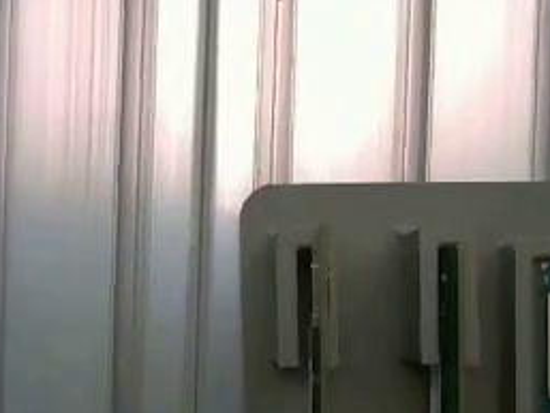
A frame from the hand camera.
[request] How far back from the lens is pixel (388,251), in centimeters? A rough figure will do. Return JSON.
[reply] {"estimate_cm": 24}
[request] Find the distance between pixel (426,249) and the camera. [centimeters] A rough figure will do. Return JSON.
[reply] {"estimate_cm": 22}
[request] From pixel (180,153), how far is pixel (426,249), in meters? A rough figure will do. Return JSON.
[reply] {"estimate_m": 0.08}
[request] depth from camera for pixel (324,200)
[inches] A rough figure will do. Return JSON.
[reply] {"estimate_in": 9}
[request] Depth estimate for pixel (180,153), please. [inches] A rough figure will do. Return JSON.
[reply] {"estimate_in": 10}
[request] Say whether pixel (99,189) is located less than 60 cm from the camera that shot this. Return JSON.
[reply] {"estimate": true}
